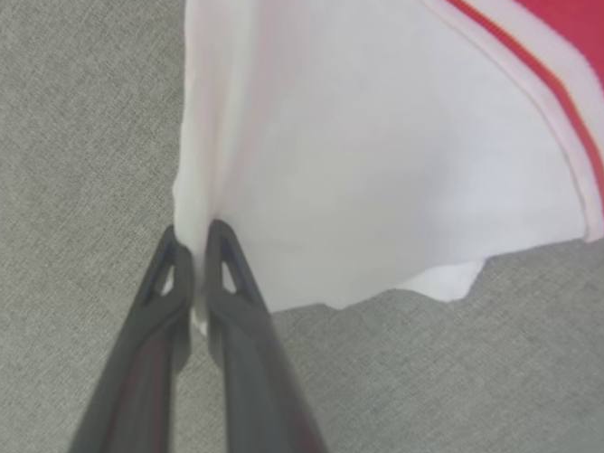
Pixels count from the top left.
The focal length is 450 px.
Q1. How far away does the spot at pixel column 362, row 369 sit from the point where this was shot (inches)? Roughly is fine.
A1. I'd say 7 in.

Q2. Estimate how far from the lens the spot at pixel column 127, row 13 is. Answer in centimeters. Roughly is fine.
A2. I'd estimate 16 cm.

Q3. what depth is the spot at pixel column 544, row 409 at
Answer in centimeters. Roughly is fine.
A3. It's about 19 cm away.

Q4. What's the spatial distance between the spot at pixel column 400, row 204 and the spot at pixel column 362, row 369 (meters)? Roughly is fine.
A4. Close to 0.07 m.

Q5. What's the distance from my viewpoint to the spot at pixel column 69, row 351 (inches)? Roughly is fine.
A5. 8 in, roughly.

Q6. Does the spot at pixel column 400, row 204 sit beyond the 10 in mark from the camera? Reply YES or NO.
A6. NO.

